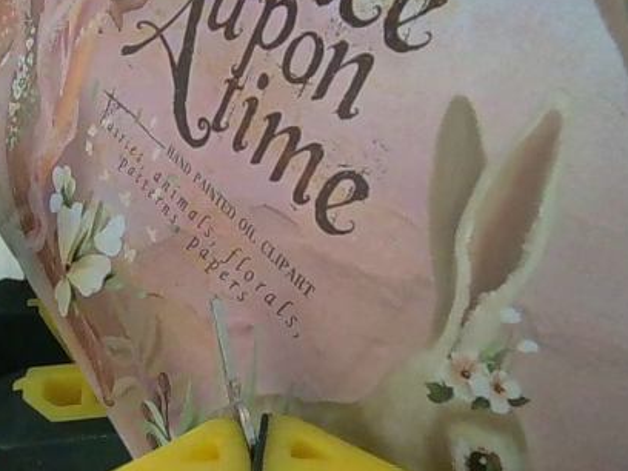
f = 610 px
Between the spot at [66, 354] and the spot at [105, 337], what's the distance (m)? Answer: 0.055
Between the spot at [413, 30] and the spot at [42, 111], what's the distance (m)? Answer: 0.107
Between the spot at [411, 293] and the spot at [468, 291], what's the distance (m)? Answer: 0.008
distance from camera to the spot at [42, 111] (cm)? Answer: 15.1
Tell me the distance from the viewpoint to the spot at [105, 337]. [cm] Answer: 13.1
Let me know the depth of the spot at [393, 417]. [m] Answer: 0.087
